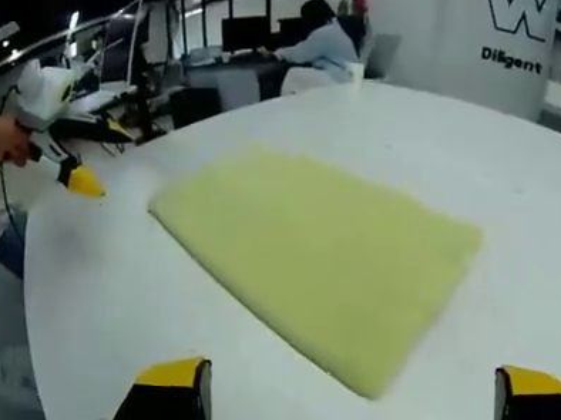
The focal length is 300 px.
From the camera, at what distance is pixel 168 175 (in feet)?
1.57

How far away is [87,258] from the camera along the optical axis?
1.049 ft

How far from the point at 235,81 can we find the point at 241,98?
0.504 ft

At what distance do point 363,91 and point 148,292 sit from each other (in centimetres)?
88.0

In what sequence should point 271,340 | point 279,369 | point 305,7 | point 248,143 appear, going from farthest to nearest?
point 305,7 > point 248,143 > point 271,340 > point 279,369

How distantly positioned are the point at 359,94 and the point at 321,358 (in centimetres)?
84.4

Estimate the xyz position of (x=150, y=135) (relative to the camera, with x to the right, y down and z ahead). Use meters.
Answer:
(-0.433, -0.241, 0.902)

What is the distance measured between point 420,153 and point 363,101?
37.5cm

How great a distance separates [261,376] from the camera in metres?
0.18

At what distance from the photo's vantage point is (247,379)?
0.604ft

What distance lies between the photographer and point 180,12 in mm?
5373

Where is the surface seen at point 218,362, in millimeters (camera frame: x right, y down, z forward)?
(-50, 109, 198)

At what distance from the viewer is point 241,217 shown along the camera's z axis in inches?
13.64

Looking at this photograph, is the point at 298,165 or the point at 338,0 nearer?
the point at 298,165

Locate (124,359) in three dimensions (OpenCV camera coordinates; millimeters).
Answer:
(-135, 116, 203)

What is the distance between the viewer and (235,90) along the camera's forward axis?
2.32 m

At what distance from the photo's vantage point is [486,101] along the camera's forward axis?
77.63 inches

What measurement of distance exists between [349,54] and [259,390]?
7.241ft

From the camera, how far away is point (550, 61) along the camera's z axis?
1390mm

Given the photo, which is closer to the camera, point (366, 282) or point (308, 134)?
point (366, 282)

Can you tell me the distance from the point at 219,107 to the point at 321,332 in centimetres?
264.3

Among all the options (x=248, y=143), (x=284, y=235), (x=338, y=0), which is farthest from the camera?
(x=338, y=0)

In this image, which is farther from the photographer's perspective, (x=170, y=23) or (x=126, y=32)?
(x=170, y=23)
